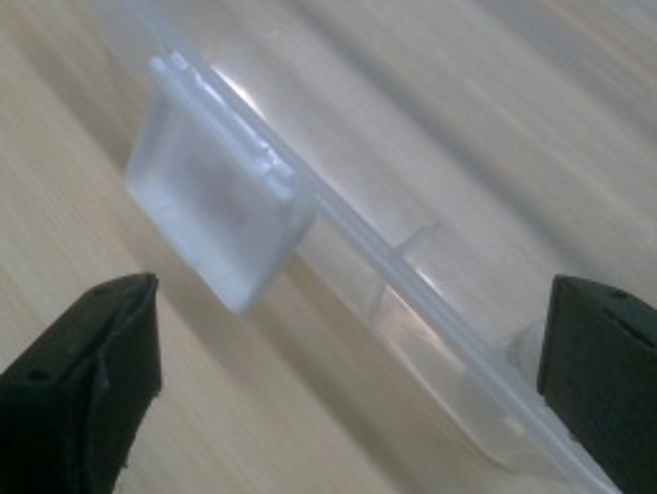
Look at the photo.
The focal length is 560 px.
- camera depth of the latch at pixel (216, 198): 185 mm.
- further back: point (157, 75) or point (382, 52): Point (382, 52).
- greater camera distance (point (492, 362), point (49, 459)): Point (492, 362).
